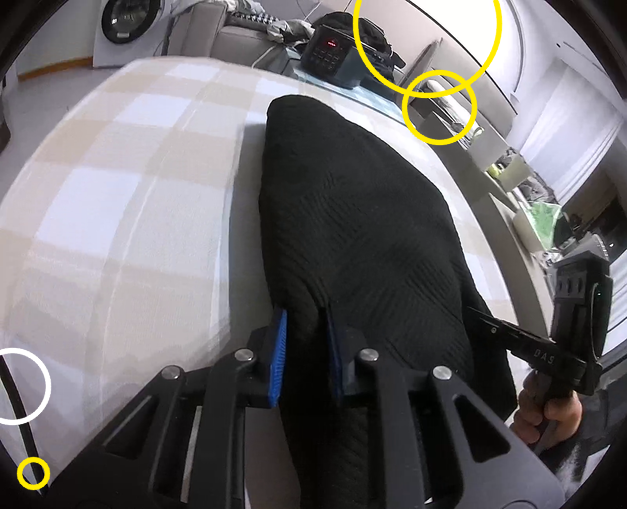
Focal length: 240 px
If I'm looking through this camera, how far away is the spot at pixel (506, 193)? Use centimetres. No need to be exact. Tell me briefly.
71 centimeters or so.
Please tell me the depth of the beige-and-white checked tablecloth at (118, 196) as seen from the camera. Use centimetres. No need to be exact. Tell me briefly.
The camera is 16 centimeters from the beige-and-white checked tablecloth at (118, 196).
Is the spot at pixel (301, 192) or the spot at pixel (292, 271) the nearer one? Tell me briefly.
Closer: the spot at pixel (292, 271)
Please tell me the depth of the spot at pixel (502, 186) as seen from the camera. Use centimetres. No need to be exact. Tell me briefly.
73 centimeters or so.
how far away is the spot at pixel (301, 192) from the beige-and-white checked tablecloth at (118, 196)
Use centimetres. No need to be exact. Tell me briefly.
roughly 16 centimeters
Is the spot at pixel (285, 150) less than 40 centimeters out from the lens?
yes
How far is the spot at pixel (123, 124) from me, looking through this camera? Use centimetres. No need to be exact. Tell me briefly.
20 centimeters or so.
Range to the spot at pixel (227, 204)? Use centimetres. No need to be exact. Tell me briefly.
21 centimeters.
